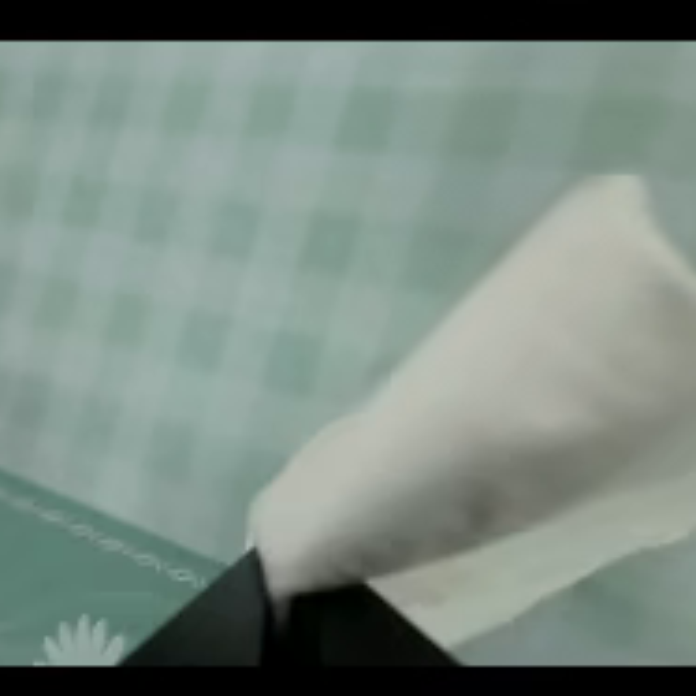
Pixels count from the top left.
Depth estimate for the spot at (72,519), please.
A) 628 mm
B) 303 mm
A
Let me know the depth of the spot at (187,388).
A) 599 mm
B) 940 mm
A
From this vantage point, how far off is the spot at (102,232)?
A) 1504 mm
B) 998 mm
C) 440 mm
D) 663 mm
D
